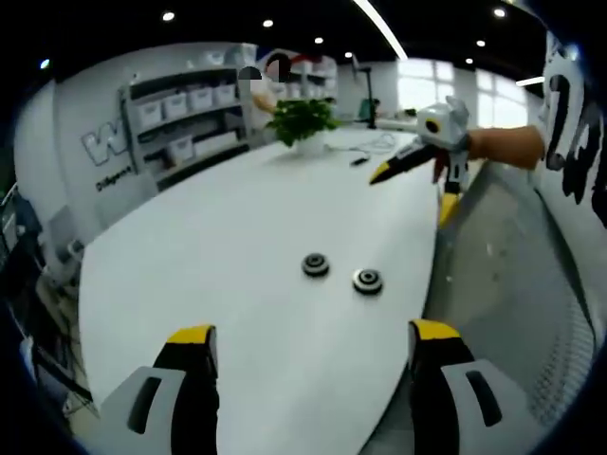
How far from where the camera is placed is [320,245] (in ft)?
1.238

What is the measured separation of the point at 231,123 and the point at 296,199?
273.9 cm

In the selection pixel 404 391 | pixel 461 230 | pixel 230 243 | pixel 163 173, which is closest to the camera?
pixel 404 391

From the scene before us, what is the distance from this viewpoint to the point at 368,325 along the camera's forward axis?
0.756 feet

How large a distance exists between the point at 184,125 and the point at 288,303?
9.286 ft

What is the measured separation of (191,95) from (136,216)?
171.8 cm

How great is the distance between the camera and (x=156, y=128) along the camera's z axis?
5.236 feet

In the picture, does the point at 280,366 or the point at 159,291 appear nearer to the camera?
the point at 280,366

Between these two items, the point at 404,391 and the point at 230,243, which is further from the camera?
the point at 230,243

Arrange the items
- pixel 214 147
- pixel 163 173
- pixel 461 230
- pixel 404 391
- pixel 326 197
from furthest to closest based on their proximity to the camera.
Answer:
pixel 214 147, pixel 163 173, pixel 326 197, pixel 461 230, pixel 404 391

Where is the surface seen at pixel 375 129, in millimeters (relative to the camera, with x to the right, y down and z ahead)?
(741, -1160, 1957)

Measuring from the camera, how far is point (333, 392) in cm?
16.5

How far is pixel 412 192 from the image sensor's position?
52.3 centimetres

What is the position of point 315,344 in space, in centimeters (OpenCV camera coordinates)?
(0.8, 13.5, 21.8)

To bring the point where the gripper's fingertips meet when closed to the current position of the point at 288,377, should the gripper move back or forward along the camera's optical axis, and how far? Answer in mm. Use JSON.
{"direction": "forward", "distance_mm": 68}

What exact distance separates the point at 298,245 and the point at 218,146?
2574mm

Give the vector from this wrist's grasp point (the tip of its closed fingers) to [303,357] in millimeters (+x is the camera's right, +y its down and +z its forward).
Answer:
(-9, 88, 89)

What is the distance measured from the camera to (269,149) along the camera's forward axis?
4.311ft

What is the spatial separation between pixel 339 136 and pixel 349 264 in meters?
1.434

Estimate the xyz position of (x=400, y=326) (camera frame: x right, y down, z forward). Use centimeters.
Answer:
(11.8, 12.0, 22.0)

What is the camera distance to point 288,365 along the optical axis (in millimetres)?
197

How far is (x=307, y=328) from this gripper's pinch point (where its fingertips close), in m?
0.138

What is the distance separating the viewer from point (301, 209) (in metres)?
0.500

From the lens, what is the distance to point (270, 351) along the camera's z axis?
0.214 m

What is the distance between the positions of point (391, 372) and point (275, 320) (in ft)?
0.534

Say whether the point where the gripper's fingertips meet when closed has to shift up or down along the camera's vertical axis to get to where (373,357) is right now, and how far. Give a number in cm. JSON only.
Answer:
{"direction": "down", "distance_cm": 8.6}
